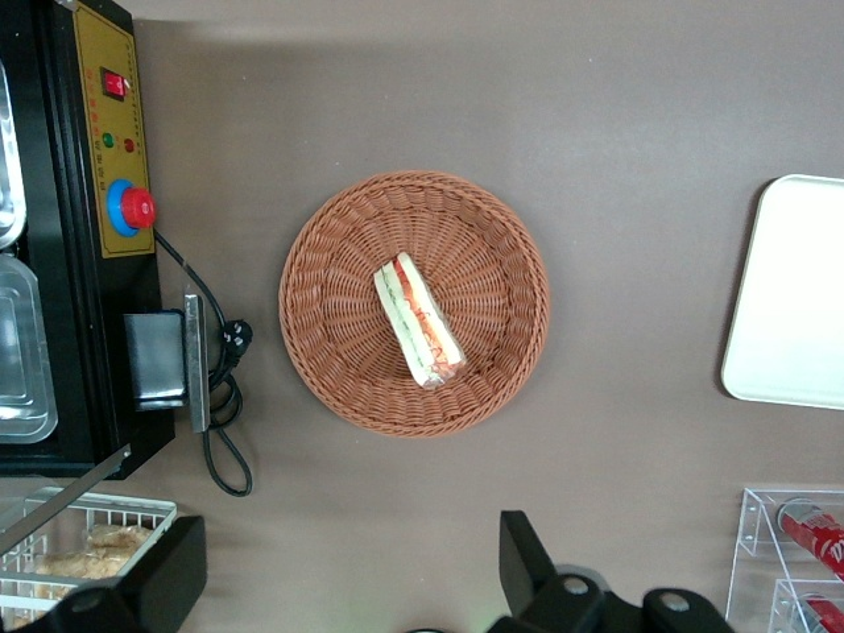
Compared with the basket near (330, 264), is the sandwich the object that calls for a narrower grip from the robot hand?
yes
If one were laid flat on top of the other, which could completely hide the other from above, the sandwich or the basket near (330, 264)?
the basket
